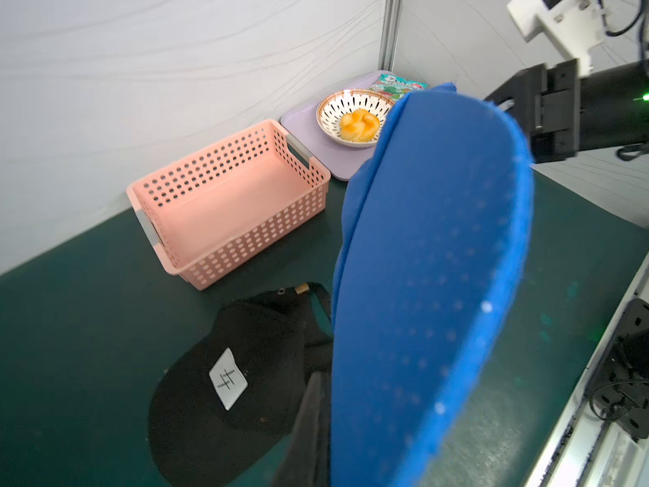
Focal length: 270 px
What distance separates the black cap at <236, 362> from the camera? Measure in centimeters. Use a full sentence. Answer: The camera sees the black cap at <236, 362> at a depth of 33.5 cm.
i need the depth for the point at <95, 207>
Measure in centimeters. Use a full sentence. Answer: The range from the camera to the point at <95, 207> is 52.1 cm.
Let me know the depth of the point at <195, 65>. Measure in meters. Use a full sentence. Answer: The z-distance from the camera to the point at <195, 65> is 0.488 m.
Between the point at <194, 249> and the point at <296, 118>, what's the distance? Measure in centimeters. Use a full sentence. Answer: Measured point to point, the point at <194, 249> and the point at <296, 118> are 38.3 cm apart.
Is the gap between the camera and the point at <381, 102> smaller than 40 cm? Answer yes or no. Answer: no
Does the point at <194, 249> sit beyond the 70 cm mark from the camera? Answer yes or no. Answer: no
